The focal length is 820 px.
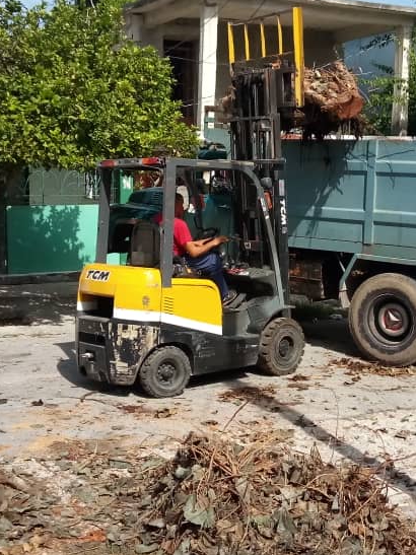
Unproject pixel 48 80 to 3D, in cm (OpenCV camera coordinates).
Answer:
(-188, -233, 975)

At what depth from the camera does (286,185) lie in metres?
10.5

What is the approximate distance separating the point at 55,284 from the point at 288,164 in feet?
21.9

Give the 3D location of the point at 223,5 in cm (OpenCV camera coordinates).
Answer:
(31, -537, 1603)

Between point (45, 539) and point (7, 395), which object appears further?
point (7, 395)

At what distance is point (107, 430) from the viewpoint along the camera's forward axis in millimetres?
6841

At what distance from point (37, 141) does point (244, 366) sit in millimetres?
3780

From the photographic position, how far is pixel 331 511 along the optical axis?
4731 millimetres

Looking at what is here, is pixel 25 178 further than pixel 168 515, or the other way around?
pixel 25 178

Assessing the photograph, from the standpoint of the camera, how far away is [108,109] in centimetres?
1017

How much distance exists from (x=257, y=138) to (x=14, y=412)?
148 inches

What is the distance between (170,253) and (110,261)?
4.15ft

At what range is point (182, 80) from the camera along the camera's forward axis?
65.5ft

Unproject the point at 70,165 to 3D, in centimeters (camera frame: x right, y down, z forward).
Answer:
(-167, -137, 1009)

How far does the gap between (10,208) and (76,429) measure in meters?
9.63

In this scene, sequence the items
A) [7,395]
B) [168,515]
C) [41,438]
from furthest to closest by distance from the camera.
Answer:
[7,395], [41,438], [168,515]

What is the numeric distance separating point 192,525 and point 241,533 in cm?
30

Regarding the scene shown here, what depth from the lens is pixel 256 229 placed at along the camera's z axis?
8637mm

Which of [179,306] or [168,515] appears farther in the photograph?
[179,306]

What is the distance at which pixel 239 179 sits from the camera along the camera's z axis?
8.72 meters

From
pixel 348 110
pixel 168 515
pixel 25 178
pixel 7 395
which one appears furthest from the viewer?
pixel 25 178

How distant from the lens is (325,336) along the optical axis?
11.0 meters

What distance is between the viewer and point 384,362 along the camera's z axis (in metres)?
9.27
